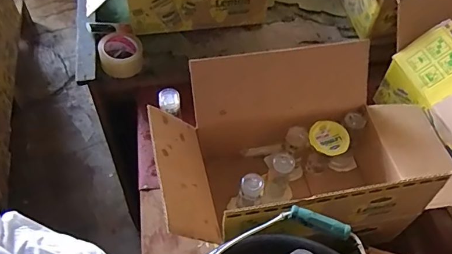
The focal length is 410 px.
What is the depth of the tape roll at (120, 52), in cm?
95.9
